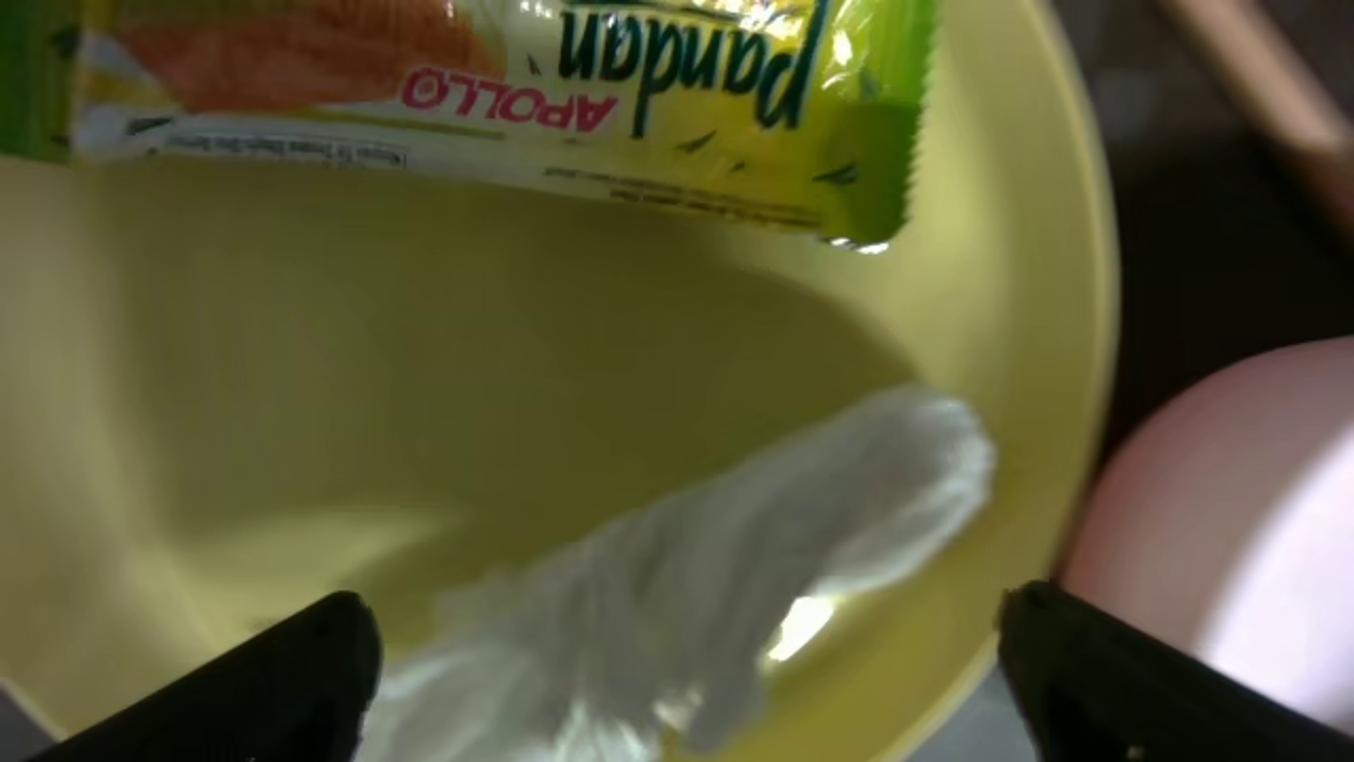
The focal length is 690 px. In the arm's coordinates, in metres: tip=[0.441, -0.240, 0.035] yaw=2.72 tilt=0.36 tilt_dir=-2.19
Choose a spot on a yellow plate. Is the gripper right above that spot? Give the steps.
Yellow plate: pixel (360, 373)
Going straight down, the gripper lands at: (669, 585)
Gap right in the picture ≈ -0.055 m
Gap up in the picture ≈ 0.031 m
Picture right, in the arm's axes = (cos(yaw), sin(yaw)) = (cos(2.72), sin(2.72)) = (-0.912, 0.409)
Picture up, in the arm's axes = (-sin(yaw), cos(yaw)) = (-0.409, -0.912)
Move = gap right × picture right + gap up × picture up = -0.055 × (-0.912, 0.409) + 0.031 × (-0.409, -0.912) = (0.037, -0.051) m
New position = tip + move = (0.441, -0.240) + (0.037, -0.051) = (0.478, -0.291) m
Distance to move = √(0.037² + (-0.051)²) = 0.063 m
Lined up (within 0.02 m)? 0.063 ≥ 0.02, so no
